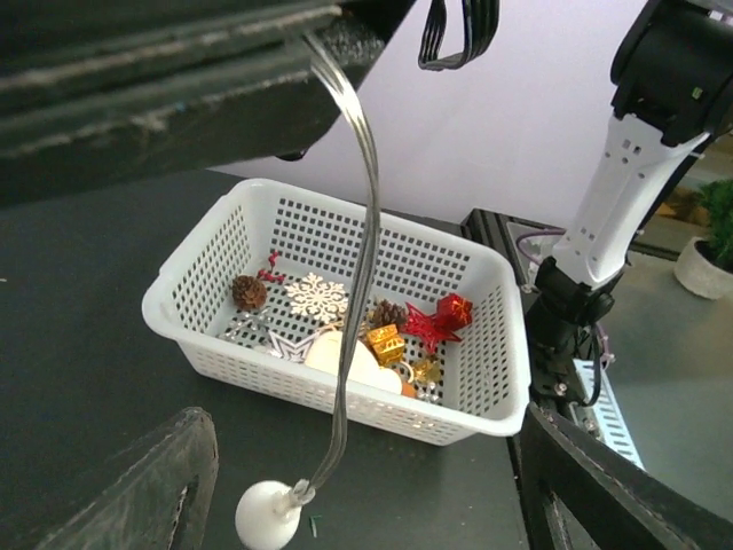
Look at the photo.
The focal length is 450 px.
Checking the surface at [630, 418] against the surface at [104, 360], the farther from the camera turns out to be the surface at [630, 418].
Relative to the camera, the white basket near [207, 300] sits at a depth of 0.470 meters.
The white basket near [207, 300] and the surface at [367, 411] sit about 0.201 meters from each other.
